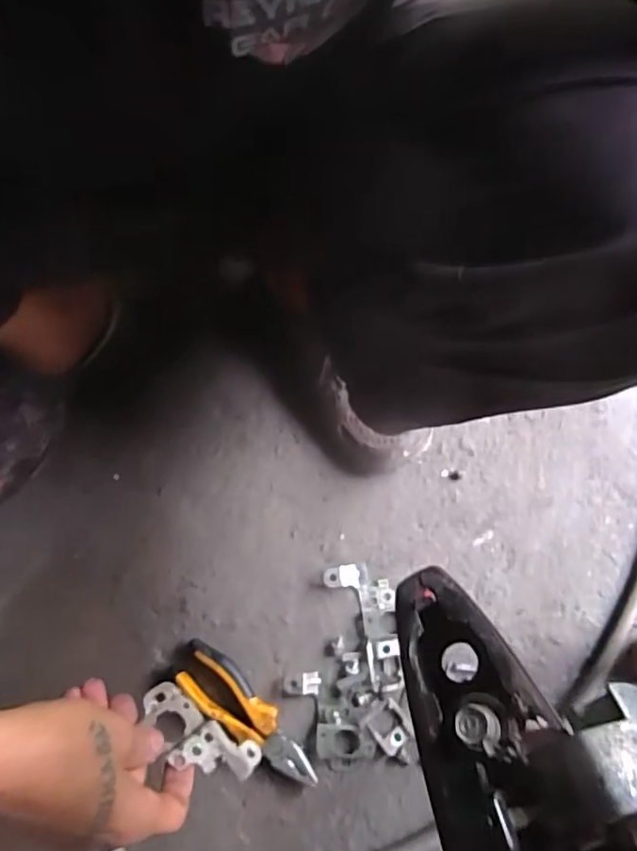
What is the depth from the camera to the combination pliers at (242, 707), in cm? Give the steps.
Edges: (179, 648), (314, 786)
Physical size across the line of sight ≈ 17.5 cm
Apparent size = sqrt((314 - 179)^2 + (786 - 648)^2) = 193 px
Focal length ≈ 590 px
Depth = focal length * physical size / apparent size = 590 * 17.5 / 193 = 53.5 cm
